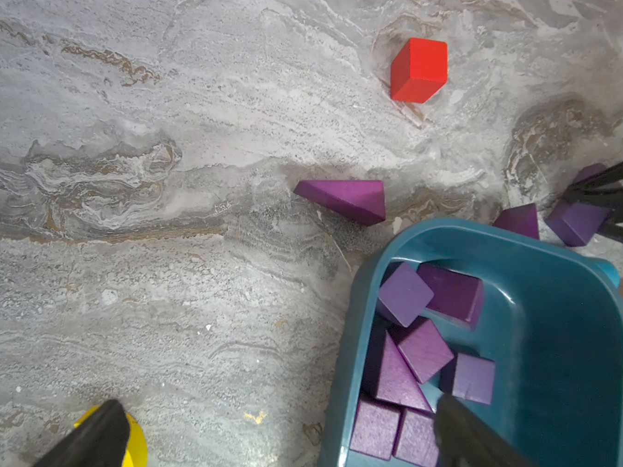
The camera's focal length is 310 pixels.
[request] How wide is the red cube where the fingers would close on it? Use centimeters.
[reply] 4.0 centimeters.
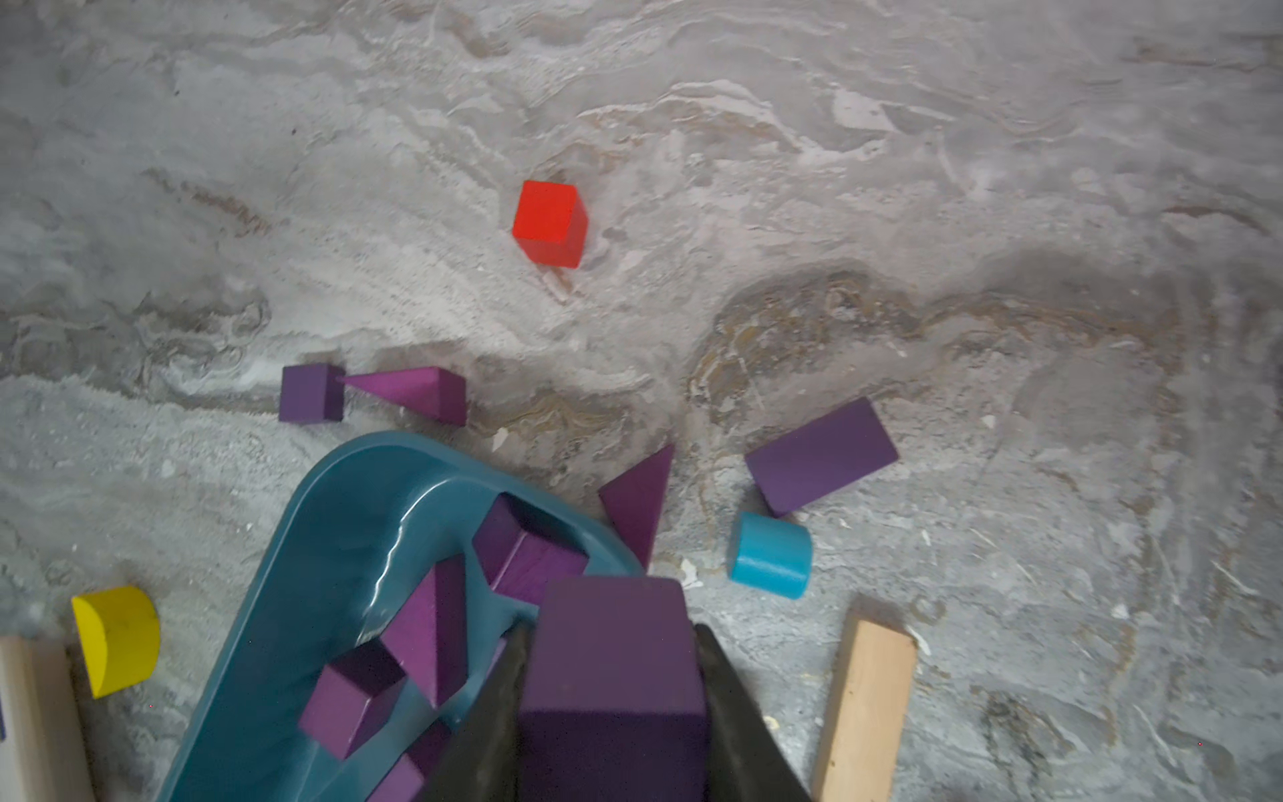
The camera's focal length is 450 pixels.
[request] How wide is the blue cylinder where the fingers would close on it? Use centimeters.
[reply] 3.2 centimeters.
